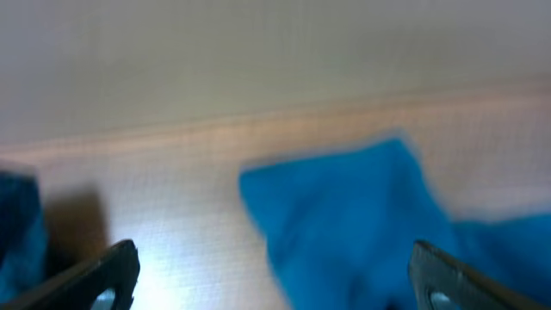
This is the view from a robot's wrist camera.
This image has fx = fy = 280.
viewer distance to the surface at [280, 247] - 24 cm.
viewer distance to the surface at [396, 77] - 27 cm.
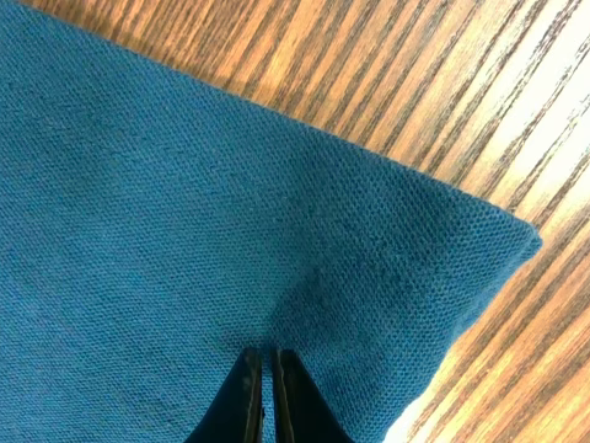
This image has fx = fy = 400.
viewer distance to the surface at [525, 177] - 9 cm.
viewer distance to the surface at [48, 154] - 9 cm.
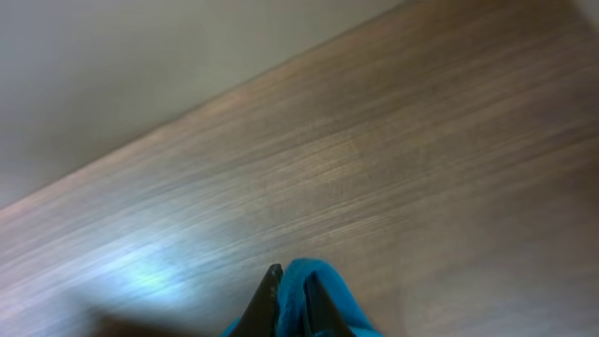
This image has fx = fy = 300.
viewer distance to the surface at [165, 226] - 43 cm.
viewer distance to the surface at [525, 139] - 35 cm.
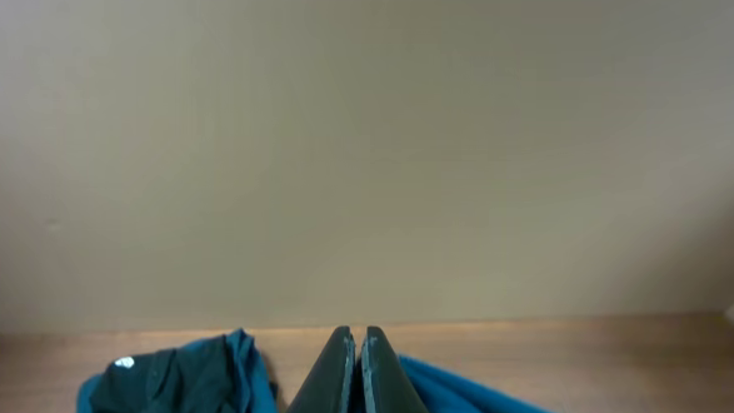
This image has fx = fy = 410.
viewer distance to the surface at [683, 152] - 67 cm.
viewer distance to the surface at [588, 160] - 66 cm.
